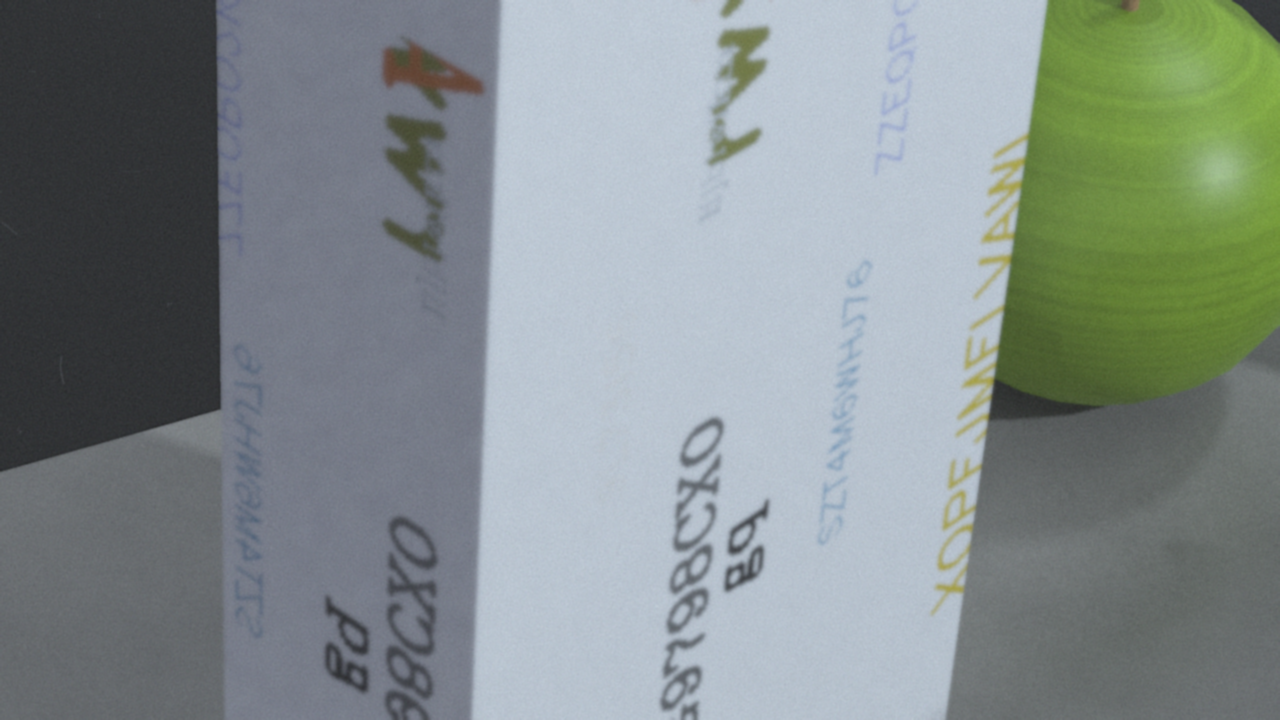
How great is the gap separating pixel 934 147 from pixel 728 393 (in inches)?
1.48

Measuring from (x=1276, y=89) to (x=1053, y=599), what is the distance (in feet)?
0.263

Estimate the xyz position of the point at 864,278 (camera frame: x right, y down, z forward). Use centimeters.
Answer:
(2.5, -0.9, 43.2)

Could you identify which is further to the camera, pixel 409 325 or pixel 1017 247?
pixel 1017 247

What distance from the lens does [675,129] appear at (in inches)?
15.31

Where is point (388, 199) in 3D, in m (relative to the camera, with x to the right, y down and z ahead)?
(-0.025, -0.016, 0.382)

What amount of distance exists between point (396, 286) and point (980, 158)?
0.084 metres

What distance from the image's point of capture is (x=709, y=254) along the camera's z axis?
40.5 centimetres

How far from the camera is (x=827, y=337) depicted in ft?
1.417

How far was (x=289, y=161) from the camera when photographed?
0.391m

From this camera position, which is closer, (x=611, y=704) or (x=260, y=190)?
(x=260, y=190)

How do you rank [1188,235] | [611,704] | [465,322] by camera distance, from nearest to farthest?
1. [465,322]
2. [611,704]
3. [1188,235]

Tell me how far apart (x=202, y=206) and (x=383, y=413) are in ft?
4.378

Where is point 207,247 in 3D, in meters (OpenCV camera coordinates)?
(-0.192, -0.050, 1.695)

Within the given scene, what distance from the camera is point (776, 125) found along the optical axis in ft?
1.323

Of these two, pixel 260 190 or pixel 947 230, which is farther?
pixel 947 230

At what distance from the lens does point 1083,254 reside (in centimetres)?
53.5

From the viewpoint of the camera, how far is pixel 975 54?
42.8cm

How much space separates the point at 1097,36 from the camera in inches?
21.34

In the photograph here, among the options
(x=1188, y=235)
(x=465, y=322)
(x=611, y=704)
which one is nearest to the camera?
(x=465, y=322)

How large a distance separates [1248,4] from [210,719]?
57.85 inches

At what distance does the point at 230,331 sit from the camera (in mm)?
412

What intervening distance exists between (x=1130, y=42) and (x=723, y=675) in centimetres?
13.7
